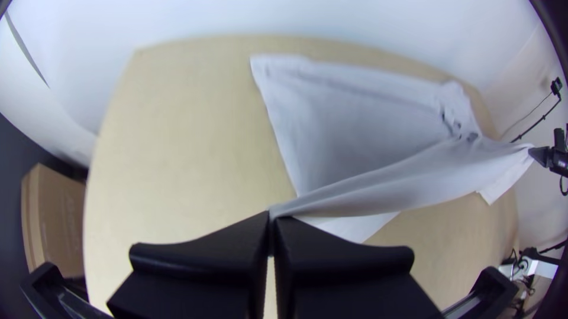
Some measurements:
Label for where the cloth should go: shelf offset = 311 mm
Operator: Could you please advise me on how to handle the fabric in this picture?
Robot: Keep a firm but gentle grip on its edge and move it slowly so that it doesn't bunch up or tear.
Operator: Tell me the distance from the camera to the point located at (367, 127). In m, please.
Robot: about 0.307 meters
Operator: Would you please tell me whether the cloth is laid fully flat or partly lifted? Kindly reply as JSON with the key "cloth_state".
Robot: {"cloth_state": "partly lifted"}
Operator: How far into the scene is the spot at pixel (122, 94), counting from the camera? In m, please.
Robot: about 0.297 meters
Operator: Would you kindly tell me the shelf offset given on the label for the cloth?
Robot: The shelf offset given is 311 mm.
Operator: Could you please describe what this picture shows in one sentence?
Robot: A dark gripper in the foreground holds part of a pale cloth that is spread over a light wooden surface, with another dark gripper-like device at the right edge and a cardboard box at the left.
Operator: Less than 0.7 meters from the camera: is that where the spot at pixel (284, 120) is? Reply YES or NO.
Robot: YES
